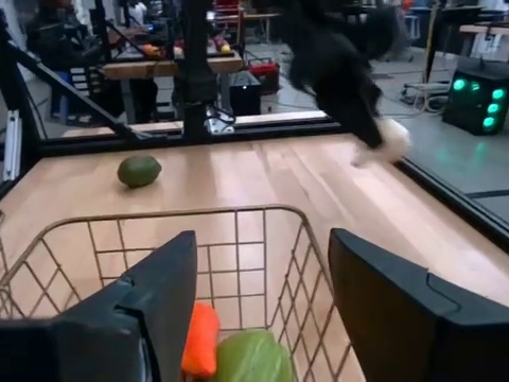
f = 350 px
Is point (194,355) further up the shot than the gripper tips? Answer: no
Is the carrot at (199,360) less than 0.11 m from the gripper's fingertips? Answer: no
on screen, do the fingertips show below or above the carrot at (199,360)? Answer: above
